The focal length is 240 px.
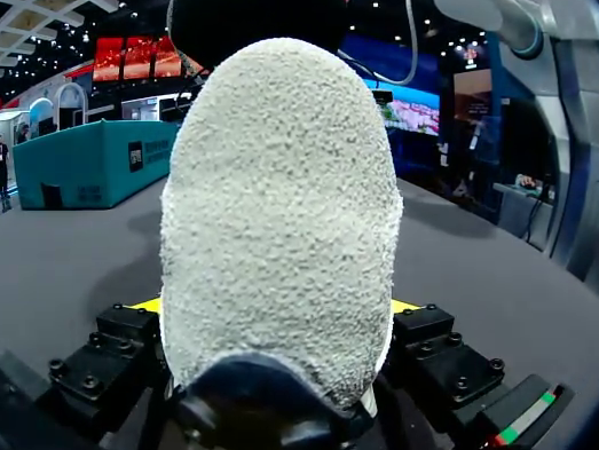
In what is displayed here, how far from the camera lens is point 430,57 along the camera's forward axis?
268.9 centimetres

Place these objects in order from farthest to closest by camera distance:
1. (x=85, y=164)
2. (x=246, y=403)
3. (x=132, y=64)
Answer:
(x=132, y=64) > (x=85, y=164) > (x=246, y=403)

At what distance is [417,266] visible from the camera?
203mm

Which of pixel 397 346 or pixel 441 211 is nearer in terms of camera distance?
pixel 397 346

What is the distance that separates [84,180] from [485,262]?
22.01 inches

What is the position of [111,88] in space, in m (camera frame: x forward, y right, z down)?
(3.435, -4.048, -2.900)

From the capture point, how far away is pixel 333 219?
5.6cm

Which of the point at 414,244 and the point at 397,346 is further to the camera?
the point at 414,244

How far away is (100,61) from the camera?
3.02 metres

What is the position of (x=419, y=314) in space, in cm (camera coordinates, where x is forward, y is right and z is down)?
(7.9, 4.5, 3.4)

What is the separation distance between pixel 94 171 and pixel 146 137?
0.16 metres

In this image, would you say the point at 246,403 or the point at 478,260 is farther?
the point at 478,260

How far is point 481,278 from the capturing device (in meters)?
0.18

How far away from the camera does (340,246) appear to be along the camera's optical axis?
5.6 centimetres

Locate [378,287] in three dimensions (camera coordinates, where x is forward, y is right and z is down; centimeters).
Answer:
(5.8, 2.0, 1.6)

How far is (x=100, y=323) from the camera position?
0.06m

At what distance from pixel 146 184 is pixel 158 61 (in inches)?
210.01

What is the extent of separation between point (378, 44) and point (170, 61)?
416.8cm

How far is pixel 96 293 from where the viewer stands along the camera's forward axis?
13.2 cm

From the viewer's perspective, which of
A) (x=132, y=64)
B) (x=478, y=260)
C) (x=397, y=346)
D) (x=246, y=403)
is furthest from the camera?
(x=132, y=64)

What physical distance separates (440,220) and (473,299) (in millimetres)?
192

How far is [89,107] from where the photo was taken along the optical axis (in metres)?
3.38

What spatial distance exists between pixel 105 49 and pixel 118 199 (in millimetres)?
6078
